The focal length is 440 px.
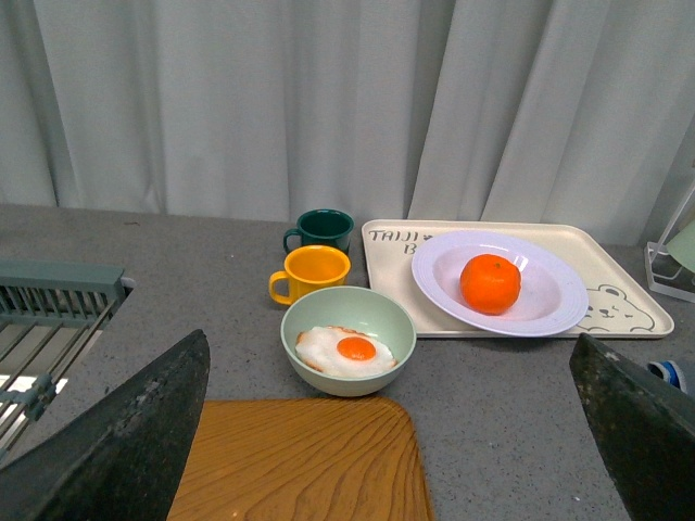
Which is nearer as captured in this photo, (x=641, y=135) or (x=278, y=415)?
(x=278, y=415)

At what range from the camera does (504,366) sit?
47.8 cm

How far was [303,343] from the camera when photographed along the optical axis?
0.448 meters

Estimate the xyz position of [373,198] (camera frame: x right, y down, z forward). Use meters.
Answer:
(0.042, -0.110, 0.697)

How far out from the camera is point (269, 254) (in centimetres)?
64.0

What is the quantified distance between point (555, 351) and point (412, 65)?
40.8 cm

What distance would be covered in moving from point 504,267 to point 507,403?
0.558ft

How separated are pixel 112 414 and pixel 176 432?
0.053 ft

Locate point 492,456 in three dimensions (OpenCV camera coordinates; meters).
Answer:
(0.129, 0.167, 0.380)

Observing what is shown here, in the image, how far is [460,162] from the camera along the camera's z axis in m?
0.655

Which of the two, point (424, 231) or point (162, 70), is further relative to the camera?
point (424, 231)

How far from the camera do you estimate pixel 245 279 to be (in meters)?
0.585

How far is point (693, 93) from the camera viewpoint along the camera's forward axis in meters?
0.589

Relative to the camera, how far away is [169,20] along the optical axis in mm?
562

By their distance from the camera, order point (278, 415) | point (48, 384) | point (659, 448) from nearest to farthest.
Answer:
point (659, 448)
point (278, 415)
point (48, 384)

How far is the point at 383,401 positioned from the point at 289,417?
8.9 cm

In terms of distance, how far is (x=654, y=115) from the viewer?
604 mm
